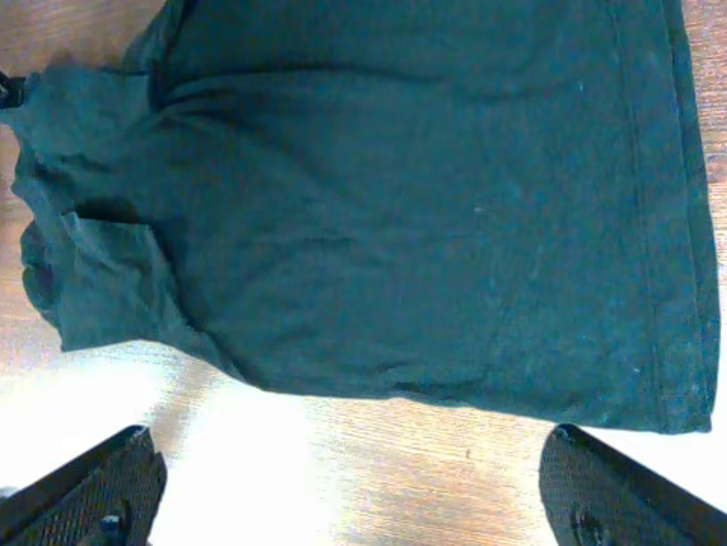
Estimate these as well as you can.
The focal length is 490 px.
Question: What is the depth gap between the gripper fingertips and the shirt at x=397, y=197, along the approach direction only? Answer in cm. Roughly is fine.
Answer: 25

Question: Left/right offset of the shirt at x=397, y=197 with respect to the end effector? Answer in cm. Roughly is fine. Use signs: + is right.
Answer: +3

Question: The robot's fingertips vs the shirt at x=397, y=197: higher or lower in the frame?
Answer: lower

